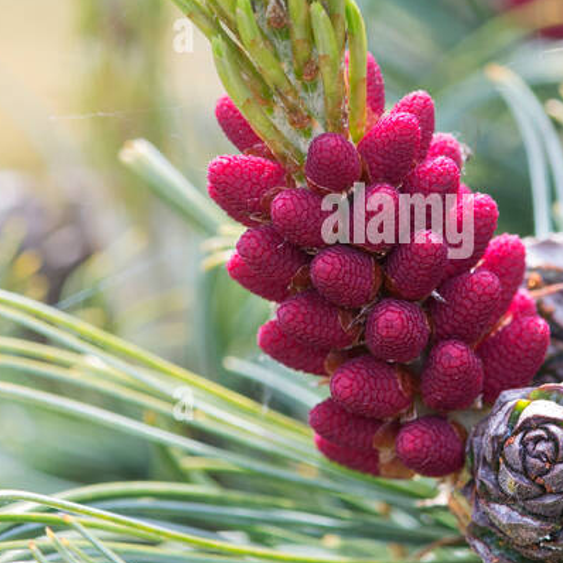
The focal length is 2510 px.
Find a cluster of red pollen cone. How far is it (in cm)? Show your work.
Location: (381, 286)
Edges: (224, 96), (460, 467)
Apparent span = √((460 − 224)² + (467 − 96)²) = 440 px
Real span ≈ 4.5 cm
Depth = focal length × real span ÷ apparent span = 2510 × 4.5 ÷ 440 = 25.7 cm
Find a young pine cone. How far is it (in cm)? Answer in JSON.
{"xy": [552, 487], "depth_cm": 25.5}
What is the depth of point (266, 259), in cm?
25.3
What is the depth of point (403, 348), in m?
0.255
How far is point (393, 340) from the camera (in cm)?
25.4
